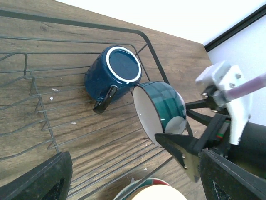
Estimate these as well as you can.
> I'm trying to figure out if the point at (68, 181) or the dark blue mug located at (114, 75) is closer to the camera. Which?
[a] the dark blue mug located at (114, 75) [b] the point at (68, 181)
[b]
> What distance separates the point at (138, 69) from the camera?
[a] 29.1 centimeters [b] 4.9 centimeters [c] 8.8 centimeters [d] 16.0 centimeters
[a]
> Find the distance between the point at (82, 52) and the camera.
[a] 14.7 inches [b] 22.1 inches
[a]
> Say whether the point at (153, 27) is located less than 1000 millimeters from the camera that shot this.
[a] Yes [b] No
[a]
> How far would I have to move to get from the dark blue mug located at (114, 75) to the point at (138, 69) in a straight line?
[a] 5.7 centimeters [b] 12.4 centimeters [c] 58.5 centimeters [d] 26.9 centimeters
[a]
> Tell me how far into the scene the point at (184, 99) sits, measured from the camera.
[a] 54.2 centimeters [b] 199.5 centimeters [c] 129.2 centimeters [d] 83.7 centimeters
[a]
